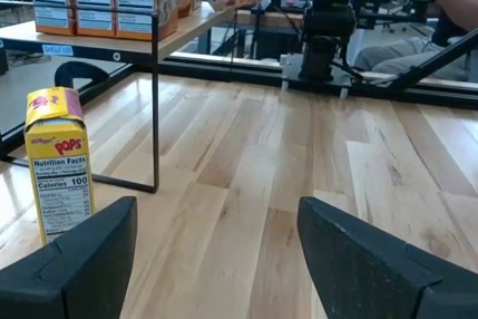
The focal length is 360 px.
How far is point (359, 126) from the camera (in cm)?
55.3
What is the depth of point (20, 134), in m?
0.475
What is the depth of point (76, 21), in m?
0.360
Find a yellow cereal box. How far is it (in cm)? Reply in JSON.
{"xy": [55, 133], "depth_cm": 23.9}
